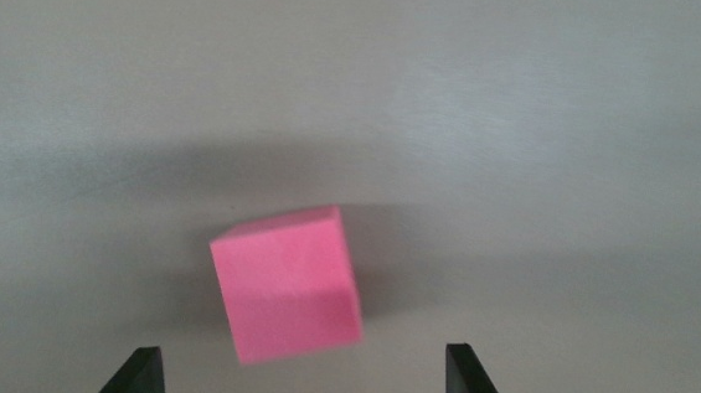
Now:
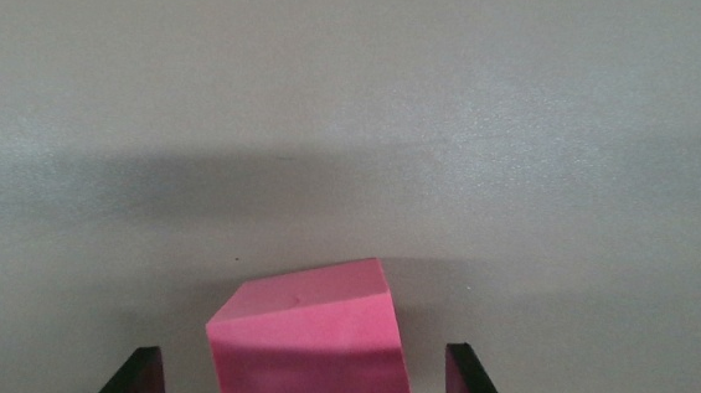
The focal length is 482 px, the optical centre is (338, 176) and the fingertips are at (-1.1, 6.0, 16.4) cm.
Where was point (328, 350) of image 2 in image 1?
[295, 259]
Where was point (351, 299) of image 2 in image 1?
[309, 224]
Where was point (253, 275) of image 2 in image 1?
[244, 219]
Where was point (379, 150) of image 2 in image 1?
[335, 124]
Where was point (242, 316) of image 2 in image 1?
[234, 239]
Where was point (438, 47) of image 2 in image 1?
[379, 45]
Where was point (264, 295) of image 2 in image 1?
[250, 227]
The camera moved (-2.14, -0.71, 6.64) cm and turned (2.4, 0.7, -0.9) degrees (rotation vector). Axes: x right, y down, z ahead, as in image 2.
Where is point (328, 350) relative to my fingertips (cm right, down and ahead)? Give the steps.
Match in image 1: (295, 259)
Lens distortion: small
Without the rotation = (295, 259) rotated by (-2.4, -0.7, 0.9) degrees = (287, 279)
Parallax in y = 279 − 350 = -71 px
Pixels from centre = 279 − 176 = 103 px
Depth = (focal length × move down − pixels from centre × move ahead) / parallax = (482 × (-0.71) − 103 × 6.64) / (-71) = (-342.22 − 683.92) / (-71) = -1026.14 / (-71) = 14.5 cm
Right of the camera = (x − centre x) × depth / focal length = (328 − 338) × 14.5 / 482 = -0.3 cm
Down from the camera = (y − centre y) × depth / focal length = (350 − 176) × 14.5 / 482 = 5.2 cm
Offset = (right, down, depth) − fingertips = (-0.3, 5.2, 14.5) − (-1.1, 6.0, 16.4) = (0.8, -0.8, -1.9) cm
Would closing now pinch that exact spot? yes
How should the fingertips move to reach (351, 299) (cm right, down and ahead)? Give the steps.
Match in image 1: (309, 224)
Lens distortion: small
Without the rotation = (309, 224) rotated by (-2.4, -0.7, 0.9) degrees = (302, 244)
Parallax in y = 244 − 299 = -55 px
Pixels from centre = 244 − 176 = 68 px
Depth = (focal length × move down − pixels from centre × move ahead) / parallax = (482 × (-0.71) − 68 × 6.64) / (-55) = (-342.22 − 451.52) / (-55) = -793.74 / (-55) = 14.4 cm
Right of the camera = (x − centre x) × depth / focal length = (351 − 338) × 14.4 / 482 = 0.4 cm
Down from the camera = (y − centre y) × depth / focal length = (299 − 176) × 14.4 / 482 = 3.7 cm
Offset = (right, down, depth) − fingertips = (0.4, 3.7, 14.4) − (-1.1, 6.0, 16.4) = (1.5, -2.3, -2.0) cm
Would closing now pinch that exact spot? no
